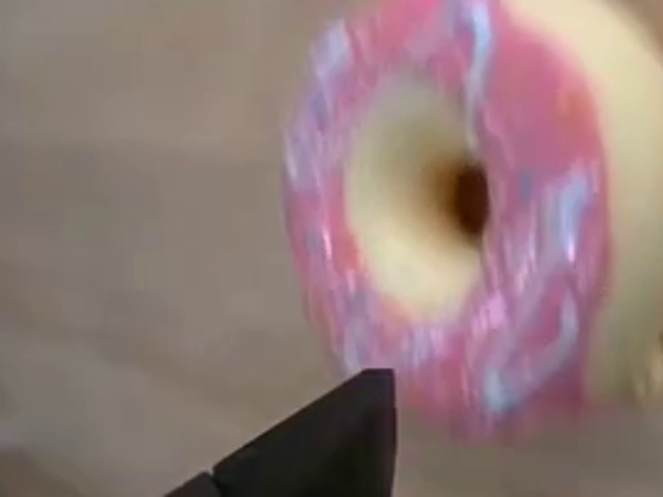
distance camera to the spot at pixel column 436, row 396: 5 inches
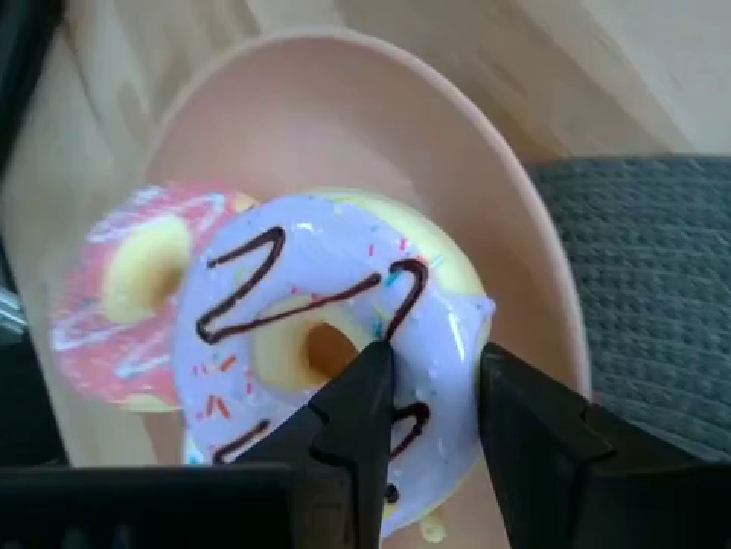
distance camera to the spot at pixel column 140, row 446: 11 inches
